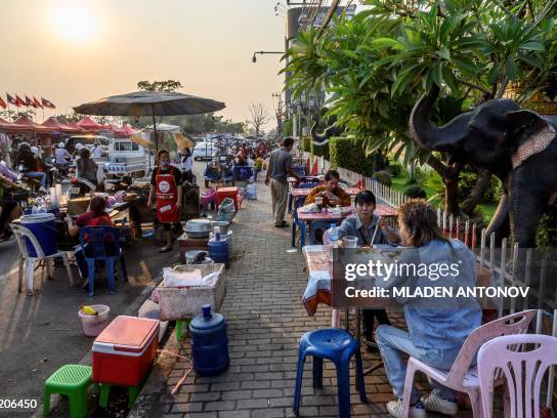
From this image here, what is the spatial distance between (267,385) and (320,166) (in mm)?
15513

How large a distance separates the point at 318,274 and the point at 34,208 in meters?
5.47

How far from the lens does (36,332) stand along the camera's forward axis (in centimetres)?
505

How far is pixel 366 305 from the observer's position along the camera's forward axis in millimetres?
3357

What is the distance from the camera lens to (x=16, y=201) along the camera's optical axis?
943 centimetres

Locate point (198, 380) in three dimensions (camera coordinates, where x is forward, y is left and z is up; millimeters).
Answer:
(3844, 711, -1518)

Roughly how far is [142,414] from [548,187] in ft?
12.7

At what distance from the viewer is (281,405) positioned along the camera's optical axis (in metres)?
3.46

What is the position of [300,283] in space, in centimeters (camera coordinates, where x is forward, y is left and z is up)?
(638, -32, -109)

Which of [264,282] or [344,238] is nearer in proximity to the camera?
[344,238]

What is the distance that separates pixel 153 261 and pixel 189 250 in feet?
3.24

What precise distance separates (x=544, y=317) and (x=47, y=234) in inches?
238

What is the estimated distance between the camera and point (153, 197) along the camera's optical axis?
8.65m

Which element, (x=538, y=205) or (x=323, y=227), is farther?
(x=323, y=227)

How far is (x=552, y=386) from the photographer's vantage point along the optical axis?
307 centimetres

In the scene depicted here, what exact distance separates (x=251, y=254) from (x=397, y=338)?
499cm

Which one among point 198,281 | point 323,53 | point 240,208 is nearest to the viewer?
point 198,281

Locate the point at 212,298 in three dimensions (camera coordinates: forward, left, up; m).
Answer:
(4.29, 0.65, -0.88)

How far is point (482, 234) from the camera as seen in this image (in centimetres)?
397

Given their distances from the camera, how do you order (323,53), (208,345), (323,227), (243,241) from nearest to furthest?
(208,345)
(323,53)
(323,227)
(243,241)

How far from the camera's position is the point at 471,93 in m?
7.08

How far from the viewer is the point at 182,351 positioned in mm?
4394

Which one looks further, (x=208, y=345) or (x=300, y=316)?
(x=300, y=316)
